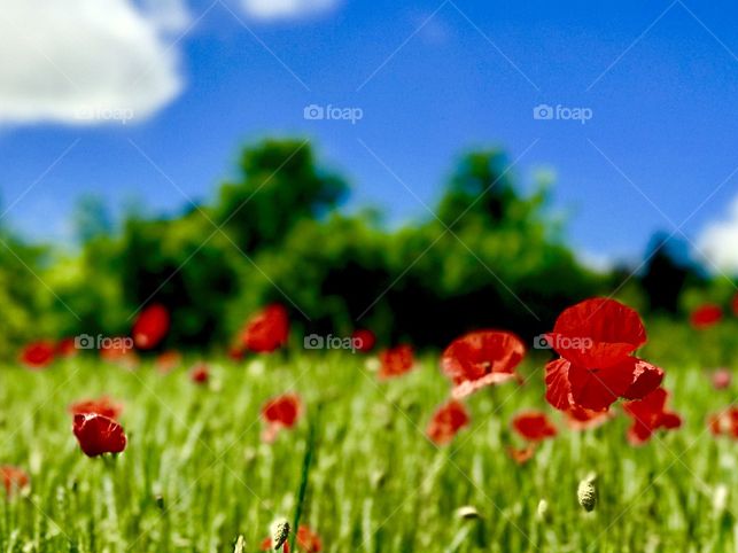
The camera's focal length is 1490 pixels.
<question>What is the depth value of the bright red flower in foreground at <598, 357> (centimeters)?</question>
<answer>87.3 cm</answer>
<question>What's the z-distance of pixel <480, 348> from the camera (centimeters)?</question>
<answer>105.6 cm</answer>
